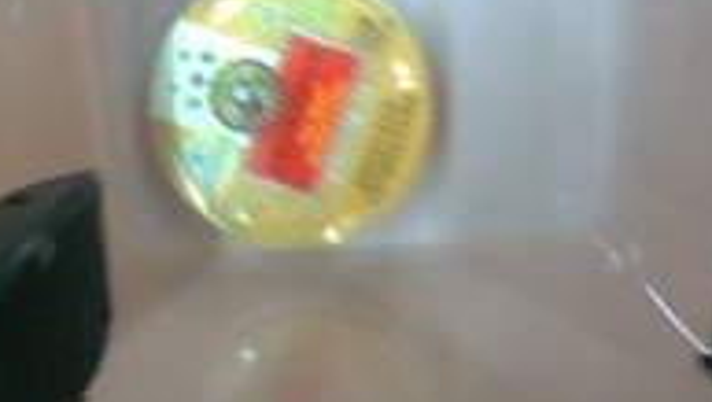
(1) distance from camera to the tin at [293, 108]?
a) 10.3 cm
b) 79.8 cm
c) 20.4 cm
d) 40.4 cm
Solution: c
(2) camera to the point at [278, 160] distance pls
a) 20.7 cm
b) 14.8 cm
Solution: a
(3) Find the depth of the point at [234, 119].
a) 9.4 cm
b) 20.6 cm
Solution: b
